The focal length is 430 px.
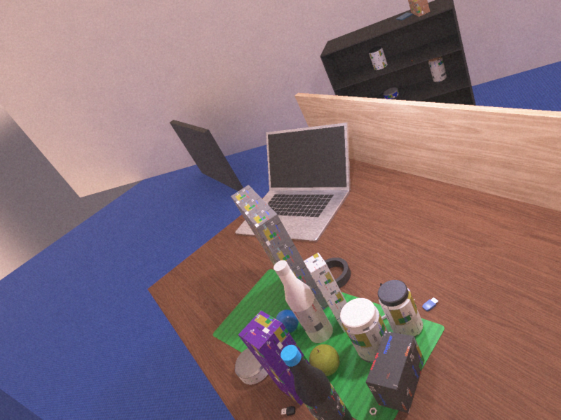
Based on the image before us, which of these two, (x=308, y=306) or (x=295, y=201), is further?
(x=295, y=201)

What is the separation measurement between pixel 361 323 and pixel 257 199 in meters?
0.368

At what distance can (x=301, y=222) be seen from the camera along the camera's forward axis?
1399mm

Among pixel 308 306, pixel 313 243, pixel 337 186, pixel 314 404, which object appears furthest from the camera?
pixel 337 186

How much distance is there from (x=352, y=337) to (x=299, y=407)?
0.625 feet

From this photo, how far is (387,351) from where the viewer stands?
81.9cm

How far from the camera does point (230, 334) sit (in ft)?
3.788

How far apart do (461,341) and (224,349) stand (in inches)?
22.76

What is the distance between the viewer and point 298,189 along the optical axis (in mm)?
1568

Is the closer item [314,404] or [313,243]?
[314,404]

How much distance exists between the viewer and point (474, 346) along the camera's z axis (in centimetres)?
84.0

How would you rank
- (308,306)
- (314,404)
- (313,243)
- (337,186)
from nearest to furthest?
(314,404)
(308,306)
(313,243)
(337,186)

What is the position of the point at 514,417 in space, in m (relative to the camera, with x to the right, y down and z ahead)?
(0.386, 0.343, 0.716)

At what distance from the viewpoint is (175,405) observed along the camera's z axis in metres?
2.259

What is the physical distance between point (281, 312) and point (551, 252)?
61.2 centimetres

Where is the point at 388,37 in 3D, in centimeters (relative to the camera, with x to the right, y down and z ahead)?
(60.5, -96.5, 242.4)

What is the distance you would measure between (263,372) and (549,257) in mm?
668

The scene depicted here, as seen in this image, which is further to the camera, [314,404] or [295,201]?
[295,201]

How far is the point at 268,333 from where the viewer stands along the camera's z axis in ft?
2.689

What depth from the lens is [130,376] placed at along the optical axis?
258.0 centimetres

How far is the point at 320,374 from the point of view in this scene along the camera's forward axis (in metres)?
0.758

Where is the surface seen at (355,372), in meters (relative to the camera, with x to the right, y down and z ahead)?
(0.157, 0.339, 0.907)

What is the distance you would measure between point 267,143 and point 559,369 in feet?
3.826
